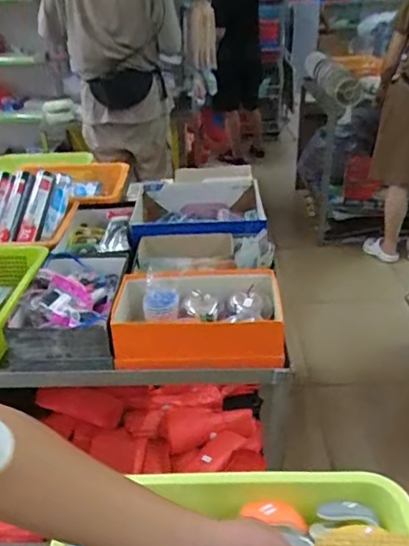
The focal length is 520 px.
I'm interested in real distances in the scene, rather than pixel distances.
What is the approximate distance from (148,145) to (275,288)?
6.256 feet

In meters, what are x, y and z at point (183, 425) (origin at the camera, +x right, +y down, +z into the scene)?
(-0.064, 0.456, 1.537)

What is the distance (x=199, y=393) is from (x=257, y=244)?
0.593 m

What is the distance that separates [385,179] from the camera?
2696mm

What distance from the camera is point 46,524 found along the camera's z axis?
457 millimetres

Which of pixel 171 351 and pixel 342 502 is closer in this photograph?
pixel 342 502

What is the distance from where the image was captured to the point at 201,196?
62.63 inches

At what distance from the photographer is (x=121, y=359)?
0.992 metres

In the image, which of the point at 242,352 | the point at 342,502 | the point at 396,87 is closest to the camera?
the point at 342,502

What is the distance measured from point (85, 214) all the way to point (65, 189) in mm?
91

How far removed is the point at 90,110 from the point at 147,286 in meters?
1.801

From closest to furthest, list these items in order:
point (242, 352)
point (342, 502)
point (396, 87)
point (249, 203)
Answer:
point (342, 502)
point (242, 352)
point (249, 203)
point (396, 87)

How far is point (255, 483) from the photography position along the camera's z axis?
772 millimetres

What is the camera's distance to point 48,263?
4.103 feet

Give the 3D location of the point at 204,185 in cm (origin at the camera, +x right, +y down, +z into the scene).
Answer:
(-0.2, -26.6, 164.8)

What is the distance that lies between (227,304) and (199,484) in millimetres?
410

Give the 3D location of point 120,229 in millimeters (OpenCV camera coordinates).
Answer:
(-230, -115, 1445)

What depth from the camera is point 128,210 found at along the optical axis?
1.522m

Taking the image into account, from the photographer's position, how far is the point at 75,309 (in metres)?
1.035

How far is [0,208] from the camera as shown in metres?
1.422

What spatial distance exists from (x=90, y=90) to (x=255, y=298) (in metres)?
1.898

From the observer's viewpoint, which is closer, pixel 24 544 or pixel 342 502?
pixel 342 502

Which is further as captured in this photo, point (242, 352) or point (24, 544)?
point (24, 544)
